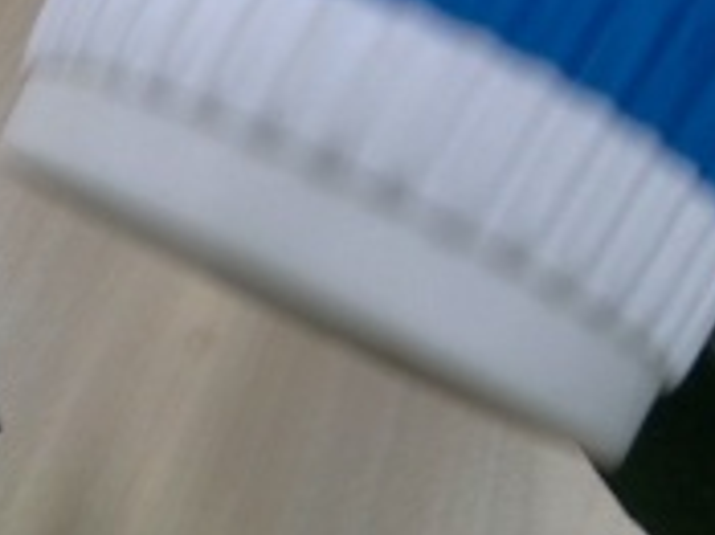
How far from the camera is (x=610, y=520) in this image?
18.9 cm

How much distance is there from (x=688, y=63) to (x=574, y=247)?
0.046 feet

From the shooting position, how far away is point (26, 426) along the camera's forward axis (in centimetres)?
15.5

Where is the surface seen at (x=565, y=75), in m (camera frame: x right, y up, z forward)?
(0.013, 0.012, 0.059)

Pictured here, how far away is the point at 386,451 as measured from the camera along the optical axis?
178 millimetres

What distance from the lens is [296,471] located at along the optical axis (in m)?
0.170

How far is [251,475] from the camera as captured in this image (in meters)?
0.166

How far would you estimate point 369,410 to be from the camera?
0.180m

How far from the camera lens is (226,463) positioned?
16.6cm

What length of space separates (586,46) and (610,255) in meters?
0.013

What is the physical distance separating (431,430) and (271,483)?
35 millimetres

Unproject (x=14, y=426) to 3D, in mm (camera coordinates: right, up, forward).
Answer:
(-62, -29, 154)

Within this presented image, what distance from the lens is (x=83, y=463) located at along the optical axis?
15.6 cm

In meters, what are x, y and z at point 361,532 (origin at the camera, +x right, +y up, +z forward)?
(0.000, -0.050, 0.170)

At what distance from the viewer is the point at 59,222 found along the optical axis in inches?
6.79
